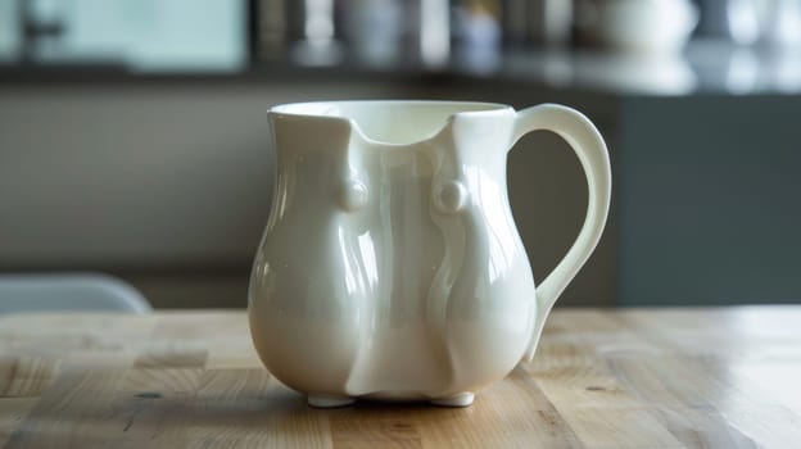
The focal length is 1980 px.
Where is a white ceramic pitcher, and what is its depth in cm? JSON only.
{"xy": [406, 248], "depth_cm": 71.8}
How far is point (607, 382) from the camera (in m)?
0.779
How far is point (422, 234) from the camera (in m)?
0.719
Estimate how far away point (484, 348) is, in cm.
71.8
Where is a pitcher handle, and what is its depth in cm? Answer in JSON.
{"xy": [594, 207], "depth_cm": 74.0}
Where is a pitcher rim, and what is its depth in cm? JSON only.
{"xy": [390, 101], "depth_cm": 78.5}
